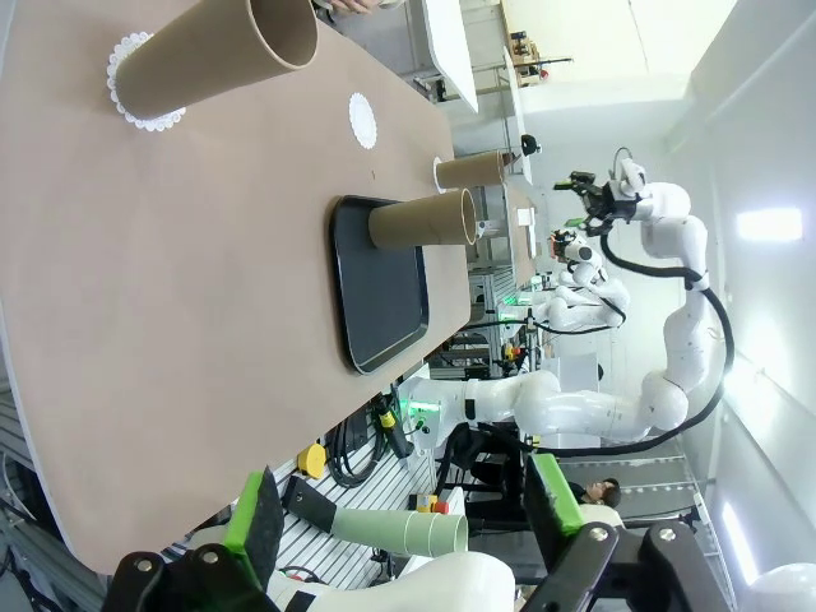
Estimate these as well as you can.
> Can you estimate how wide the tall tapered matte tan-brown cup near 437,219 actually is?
roughly 2.7 inches
